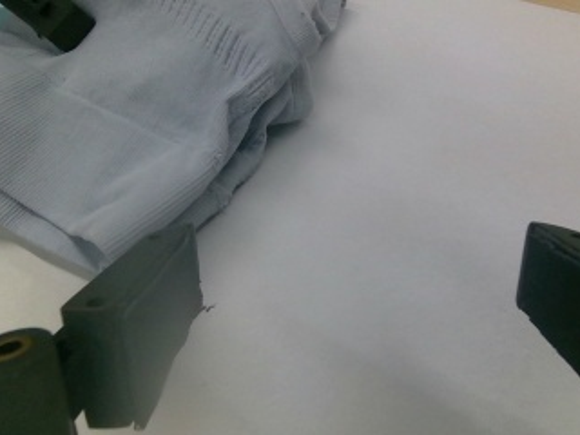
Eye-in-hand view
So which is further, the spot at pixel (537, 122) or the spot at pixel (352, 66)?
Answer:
the spot at pixel (352, 66)
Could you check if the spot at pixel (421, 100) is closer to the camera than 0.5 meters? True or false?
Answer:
true
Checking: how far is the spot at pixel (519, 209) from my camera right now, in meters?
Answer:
0.176 meters
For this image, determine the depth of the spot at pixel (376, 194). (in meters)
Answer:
0.188 meters
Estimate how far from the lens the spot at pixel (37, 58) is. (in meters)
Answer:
0.199 meters
